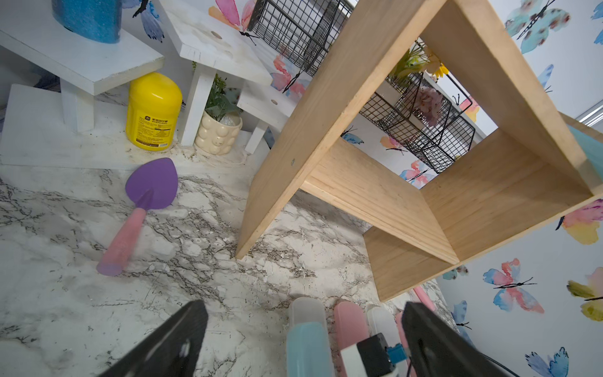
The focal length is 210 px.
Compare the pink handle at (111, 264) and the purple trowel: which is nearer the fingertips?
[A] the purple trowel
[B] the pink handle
[B] the pink handle
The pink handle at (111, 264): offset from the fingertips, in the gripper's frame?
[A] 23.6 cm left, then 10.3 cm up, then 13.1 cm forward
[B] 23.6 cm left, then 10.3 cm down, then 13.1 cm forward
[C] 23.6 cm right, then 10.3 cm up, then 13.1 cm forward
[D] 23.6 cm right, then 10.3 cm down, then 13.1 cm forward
[B] 23.6 cm left, then 10.3 cm down, then 13.1 cm forward
